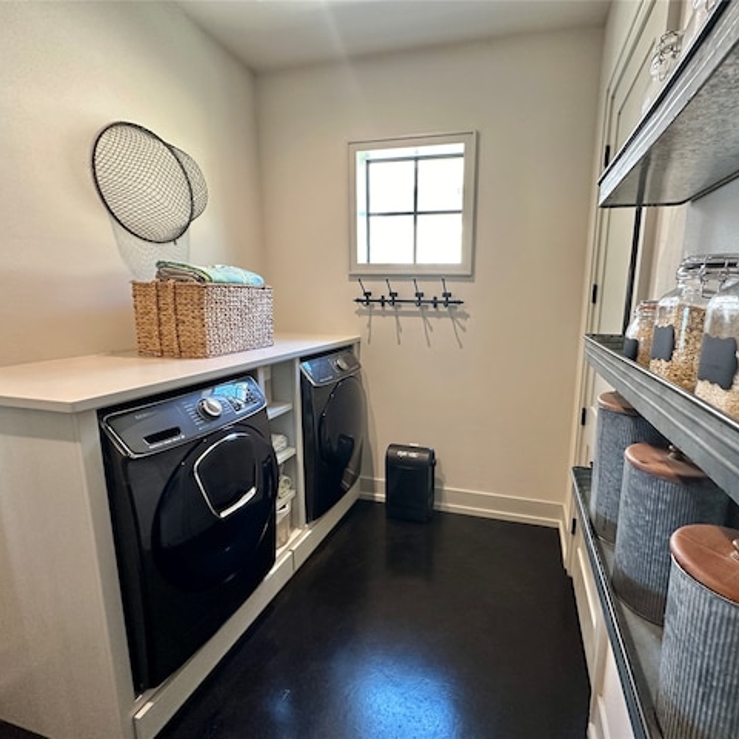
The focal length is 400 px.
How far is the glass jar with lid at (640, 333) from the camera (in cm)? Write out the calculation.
Edge pixels: (653, 300), (644, 367)
Real size ≈ 13.5 cm
Apparent size = √((653 - 644)² + (367 - 300)²) = 68 px
Distance = focal length × real size / apparent size = 400 × 13.5 / 68 = 79.4 cm
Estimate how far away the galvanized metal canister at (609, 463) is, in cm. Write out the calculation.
Edge pixels: (620, 395), (607, 542)
Real size ≈ 32.9 cm
Apparent size = √((620 - 607)² + (542 - 395)²) = 148 px
Distance = focal length × real size / apparent size = 400 × 32.9 / 148 = 88.9 cm
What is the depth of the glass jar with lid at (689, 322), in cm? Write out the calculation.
Edge pixels: (720, 253), (672, 383)
Real size ≈ 21.4 cm
Apparent size = √((720 - 672)² + (383 - 253)²) = 139 px
Distance = focal length × real size / apparent size = 400 × 21.4 / 139 = 61.6 cm
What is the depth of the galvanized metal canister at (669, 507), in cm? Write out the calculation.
Edge pixels: (661, 448), (661, 625)
Real size ≈ 29.8 cm
Apparent size = 625 - 448 = 177 px
Distance = focal length × real size / apparent size = 400 × 29.8 / 177 = 67.3 cm
